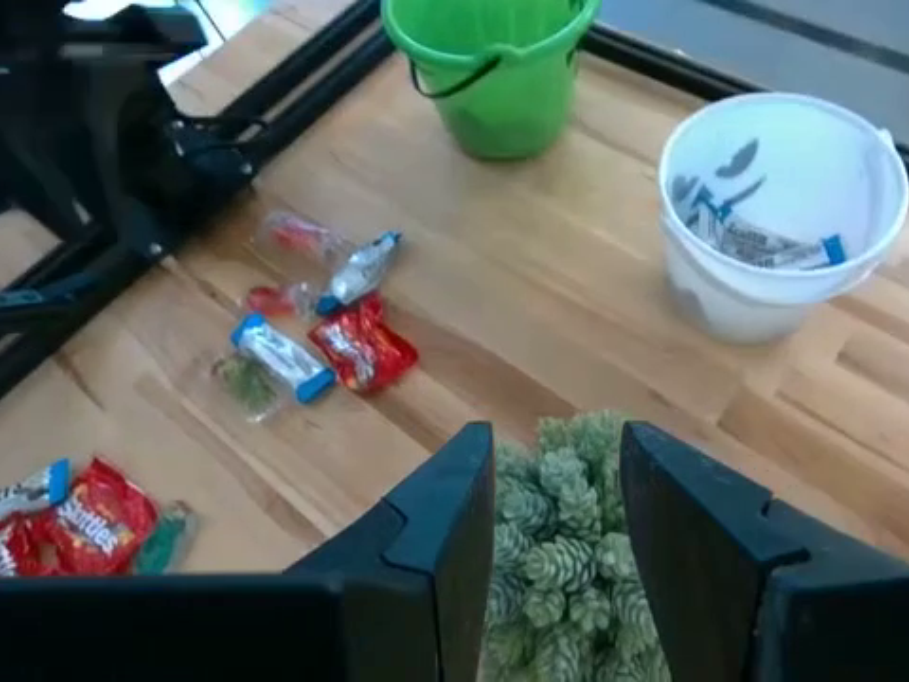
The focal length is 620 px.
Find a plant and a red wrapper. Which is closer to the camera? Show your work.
Plant: at (569, 626), depth ≈ 26.8 cm
Red wrapper: at (372, 353), depth ≈ 46.7 cm
Depths: 26.8 < 46.7
Answer: plant
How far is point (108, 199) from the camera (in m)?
0.304
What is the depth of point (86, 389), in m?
0.494
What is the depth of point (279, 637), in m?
0.035
